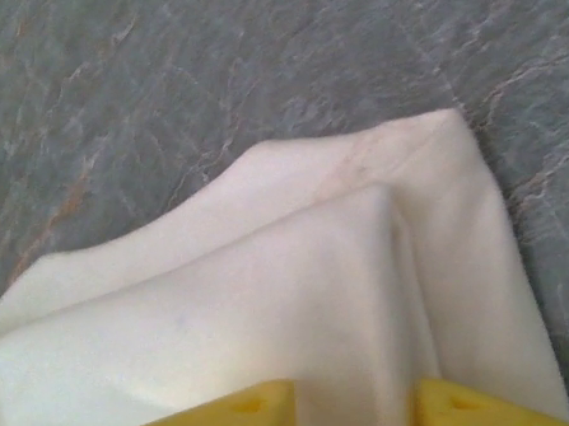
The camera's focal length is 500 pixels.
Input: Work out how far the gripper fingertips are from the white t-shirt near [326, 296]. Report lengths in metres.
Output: about 0.020 m
